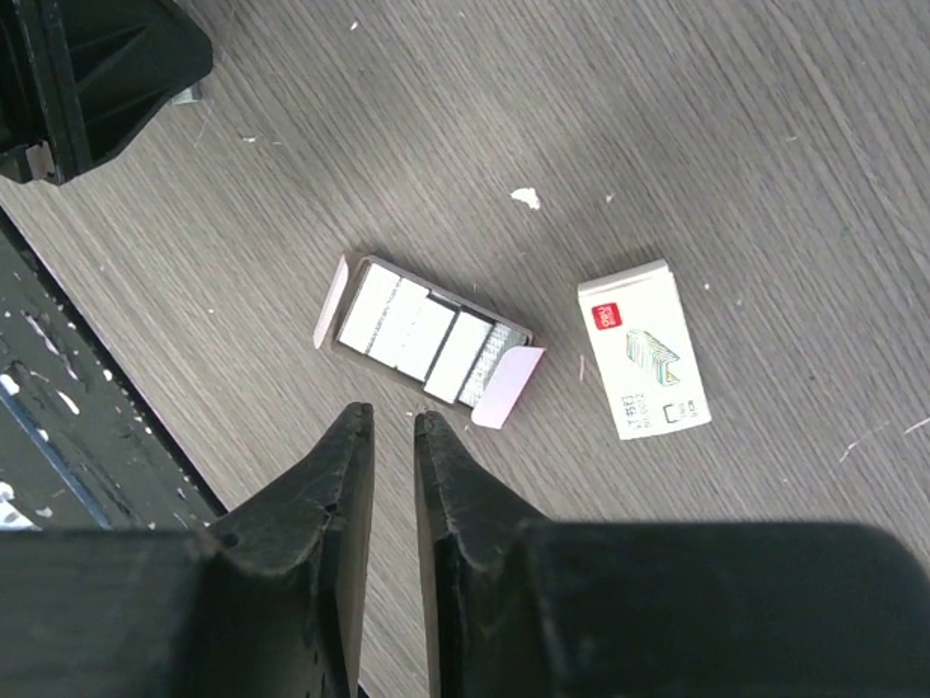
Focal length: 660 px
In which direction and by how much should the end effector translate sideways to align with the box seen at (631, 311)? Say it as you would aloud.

Eight centimetres right

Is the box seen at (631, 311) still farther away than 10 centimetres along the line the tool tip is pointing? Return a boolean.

False

